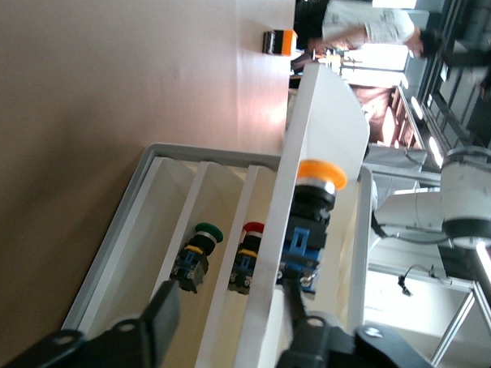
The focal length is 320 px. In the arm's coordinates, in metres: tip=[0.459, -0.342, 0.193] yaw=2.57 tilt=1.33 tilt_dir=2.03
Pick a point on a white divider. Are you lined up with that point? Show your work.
White divider: pixel (125, 284)
Where the gripper would land if it went straight down: (231, 295)
Gap right in the image ≈ 0.083 m (as if seen from straight overhead; perspective puts the point's pixel left of the landing spot)
Gap up in the image ≈ -0.163 m (as if seen from straight overhead; perspective puts the point's pixel above the landing spot)
Image right, in the arm's axes = (cos(yaw), sin(yaw)) = (cos(2.57), sin(2.57)) = (-0.841, 0.541)
Image up, in the arm's axes = (-sin(yaw), cos(yaw)) = (-0.541, -0.841)
Move = gap right * image right + gap up * image up = 0.083 * (-0.841, 0.541) + (-0.163) * (-0.541, -0.841) = (0.018, 0.182) m
New position = tip + move = (0.459, -0.342) + (0.018, 0.182) = (0.477, -0.160) m
Distance to move = sqrt(0.018^2 + 0.182^2) = 0.183 m
Lined up (within 0.02 m)? 0.183 >= 0.02, so no
